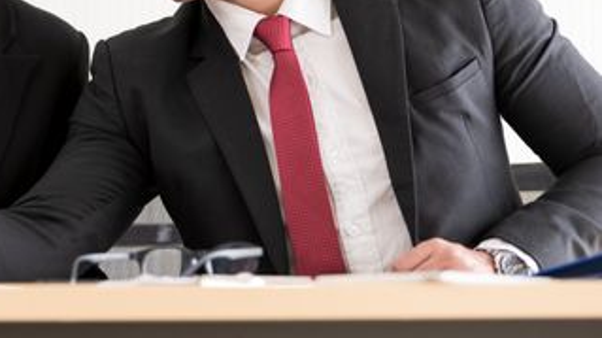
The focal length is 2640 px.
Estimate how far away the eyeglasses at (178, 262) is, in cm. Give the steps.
Opposite edges: (73, 266), (263, 256)
Physical size ~ 16.6 cm
Apparent size = sqrt((263 - 73)**2 + (266 - 256)**2) = 190 px
Depth = focal length * physical size / apparent size = 2640 * 16.6 / 190 = 230.7 cm
